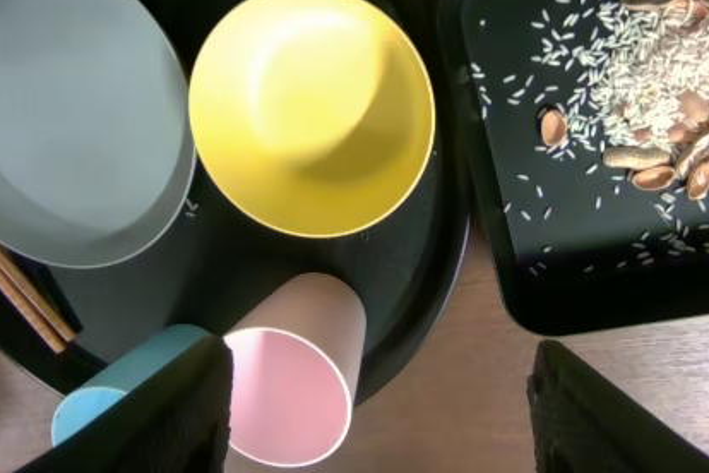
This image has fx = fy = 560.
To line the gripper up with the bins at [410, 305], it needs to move 18mm to the right.
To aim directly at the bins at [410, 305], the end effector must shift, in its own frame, down.
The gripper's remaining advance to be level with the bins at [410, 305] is 190mm.
